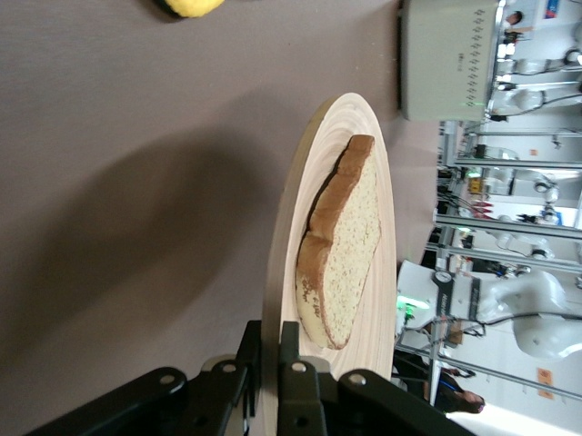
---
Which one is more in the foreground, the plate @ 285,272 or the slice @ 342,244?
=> the plate
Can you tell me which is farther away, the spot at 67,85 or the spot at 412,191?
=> the spot at 412,191
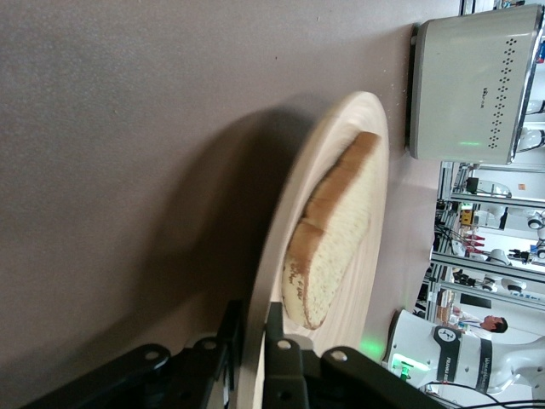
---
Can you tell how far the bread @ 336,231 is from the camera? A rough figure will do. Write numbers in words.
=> two hundred fifteen millimetres
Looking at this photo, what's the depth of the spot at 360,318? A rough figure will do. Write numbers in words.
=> three hundred fifty-six millimetres
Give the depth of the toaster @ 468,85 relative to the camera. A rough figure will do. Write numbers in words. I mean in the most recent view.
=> five hundred thirty-seven millimetres
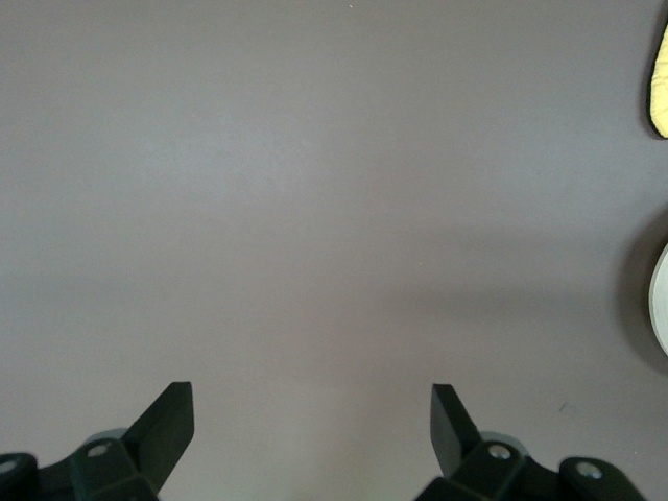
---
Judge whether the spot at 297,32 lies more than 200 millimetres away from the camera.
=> yes
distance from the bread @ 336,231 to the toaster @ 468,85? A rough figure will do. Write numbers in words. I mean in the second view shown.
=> four hundred seventy-seven millimetres
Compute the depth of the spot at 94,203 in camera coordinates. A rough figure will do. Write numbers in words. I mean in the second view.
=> one hundred thirty-two millimetres
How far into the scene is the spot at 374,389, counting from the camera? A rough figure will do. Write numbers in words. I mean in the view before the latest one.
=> ninety-four millimetres
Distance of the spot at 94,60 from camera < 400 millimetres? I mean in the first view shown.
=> yes
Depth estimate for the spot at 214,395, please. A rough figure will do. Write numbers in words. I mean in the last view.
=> six hundred sixty-four millimetres
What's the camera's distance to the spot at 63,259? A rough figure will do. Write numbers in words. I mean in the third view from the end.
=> one hundred eighty-six millimetres
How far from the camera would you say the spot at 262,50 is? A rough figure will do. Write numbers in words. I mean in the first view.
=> three hundred seventeen millimetres
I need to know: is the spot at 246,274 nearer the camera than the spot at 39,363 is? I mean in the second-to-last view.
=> no
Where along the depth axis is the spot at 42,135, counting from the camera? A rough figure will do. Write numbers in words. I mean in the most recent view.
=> six hundred fifteen millimetres
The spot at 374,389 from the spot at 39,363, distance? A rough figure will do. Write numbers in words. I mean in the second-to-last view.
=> one hundred twenty-one millimetres
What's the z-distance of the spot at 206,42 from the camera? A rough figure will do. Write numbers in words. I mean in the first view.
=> two hundred fifty-six millimetres
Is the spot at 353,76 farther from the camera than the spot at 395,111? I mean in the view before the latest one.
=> no
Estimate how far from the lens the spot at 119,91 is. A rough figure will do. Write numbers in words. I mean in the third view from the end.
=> two hundred two millimetres
